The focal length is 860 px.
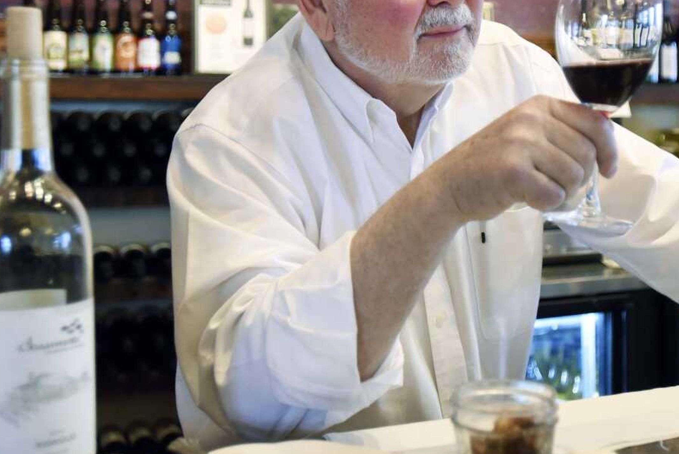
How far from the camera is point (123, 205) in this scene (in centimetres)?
304

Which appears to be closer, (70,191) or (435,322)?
(70,191)

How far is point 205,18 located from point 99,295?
1.12m

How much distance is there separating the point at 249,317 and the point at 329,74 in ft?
2.25

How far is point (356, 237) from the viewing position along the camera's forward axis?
1.19m

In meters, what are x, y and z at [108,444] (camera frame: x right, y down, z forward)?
(-0.79, 0.75, 3.16)

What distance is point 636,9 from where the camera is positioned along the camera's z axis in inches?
39.3

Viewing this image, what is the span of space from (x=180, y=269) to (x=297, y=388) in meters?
0.38

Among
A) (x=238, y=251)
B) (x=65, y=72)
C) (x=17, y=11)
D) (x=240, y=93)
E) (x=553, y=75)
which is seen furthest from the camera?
(x=65, y=72)

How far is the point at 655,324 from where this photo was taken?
10.2 ft

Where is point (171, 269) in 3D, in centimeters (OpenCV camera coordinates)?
(-51, 13, 270)

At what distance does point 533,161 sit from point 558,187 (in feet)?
0.15

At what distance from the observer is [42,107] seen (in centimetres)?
78

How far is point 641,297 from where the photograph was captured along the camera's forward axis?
10.1 feet

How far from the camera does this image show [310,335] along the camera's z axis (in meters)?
1.16

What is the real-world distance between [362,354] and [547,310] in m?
1.87

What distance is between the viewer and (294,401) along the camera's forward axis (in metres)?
1.20

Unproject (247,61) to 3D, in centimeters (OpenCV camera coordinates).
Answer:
(-19, -34, 179)

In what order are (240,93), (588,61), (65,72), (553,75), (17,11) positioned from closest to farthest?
(17,11) < (588,61) < (240,93) < (553,75) < (65,72)

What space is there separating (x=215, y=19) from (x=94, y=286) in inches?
43.2

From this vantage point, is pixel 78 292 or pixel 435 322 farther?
pixel 435 322

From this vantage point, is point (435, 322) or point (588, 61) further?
point (435, 322)

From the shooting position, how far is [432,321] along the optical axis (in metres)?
1.68
